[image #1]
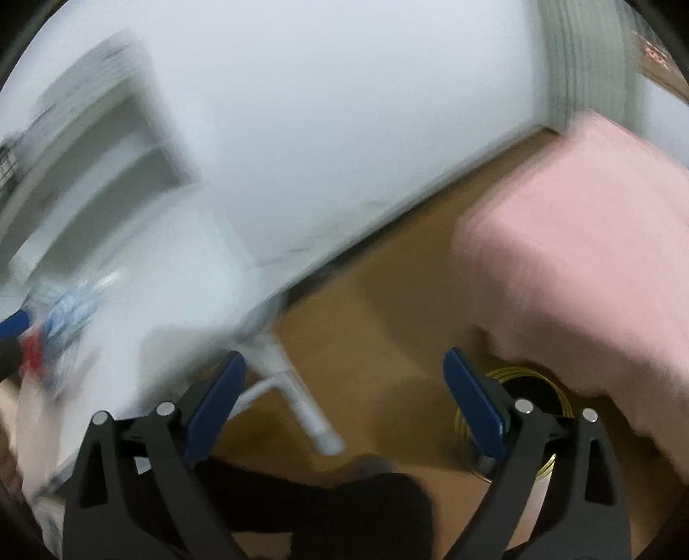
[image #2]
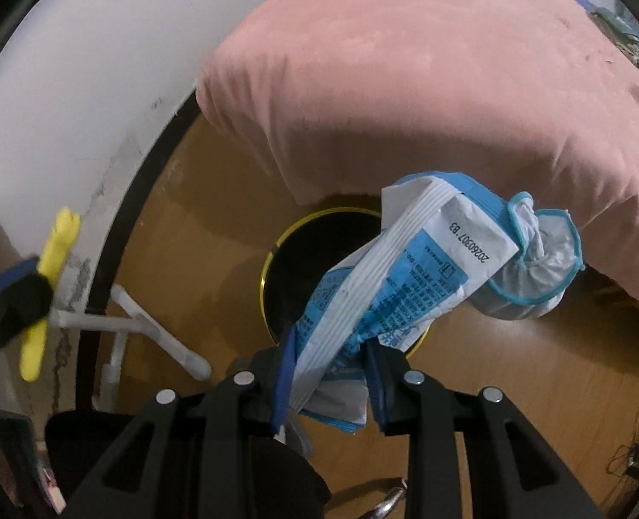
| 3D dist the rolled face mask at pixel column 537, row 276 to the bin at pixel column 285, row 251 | 34.1 centimeters. |
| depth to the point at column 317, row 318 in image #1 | 100.1 centimeters. |
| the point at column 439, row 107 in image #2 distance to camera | 20.5 centimeters. |
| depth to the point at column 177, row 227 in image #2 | 75.5 centimeters. |
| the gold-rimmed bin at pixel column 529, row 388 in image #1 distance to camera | 46.8 centimeters. |
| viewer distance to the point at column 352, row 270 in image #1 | 112.4 centimeters. |
